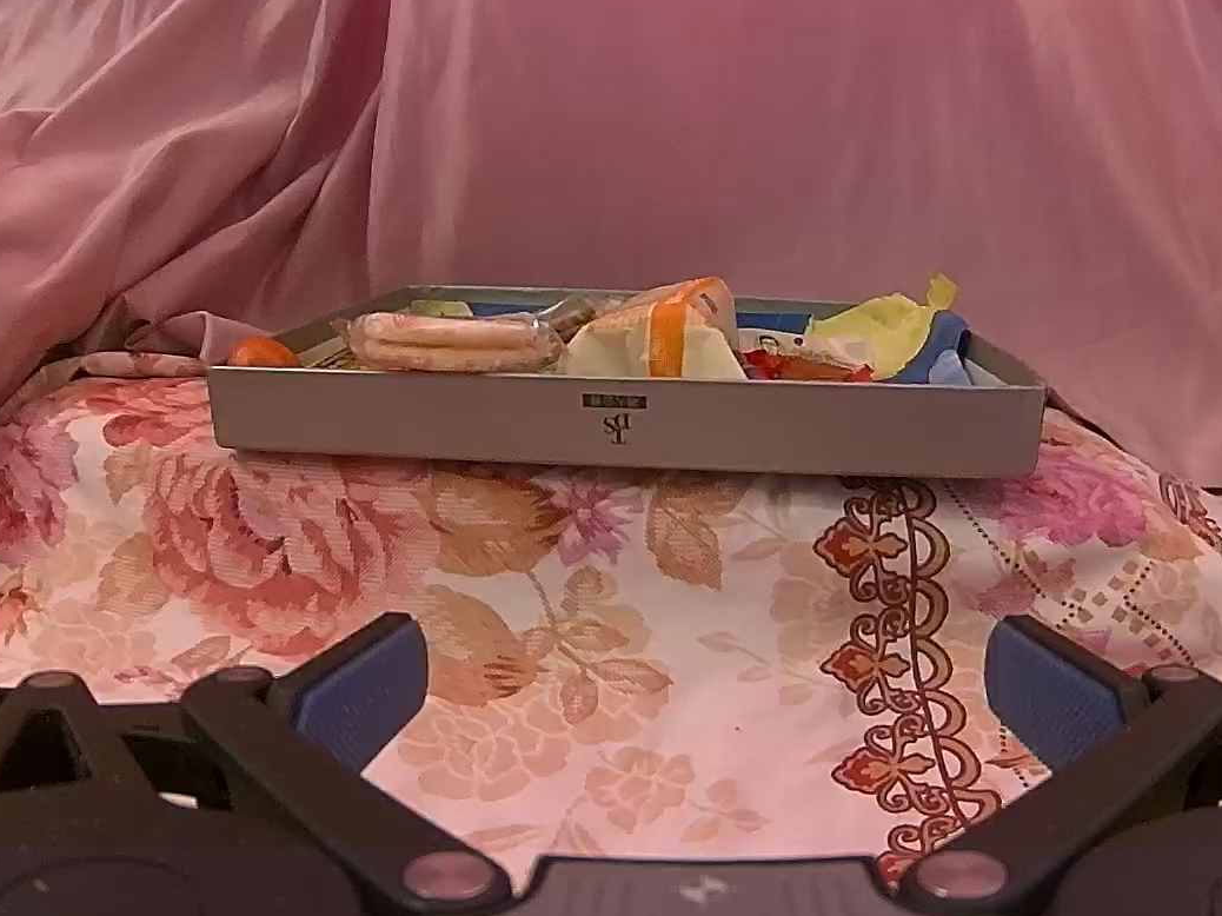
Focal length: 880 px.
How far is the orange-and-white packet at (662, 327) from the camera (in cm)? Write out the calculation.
Actual size: about 5.9 cm
Edges: (585, 326), (735, 329)
Apparent size = sqrt((735 - 585)^2 + (329 - 326)^2) = 150 px
Distance from the camera = focal length * actual size / apparent size = 880 * 5.9 / 150 = 34.6 cm
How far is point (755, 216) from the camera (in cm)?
59.4
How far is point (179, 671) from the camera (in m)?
0.287
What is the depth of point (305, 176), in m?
0.541
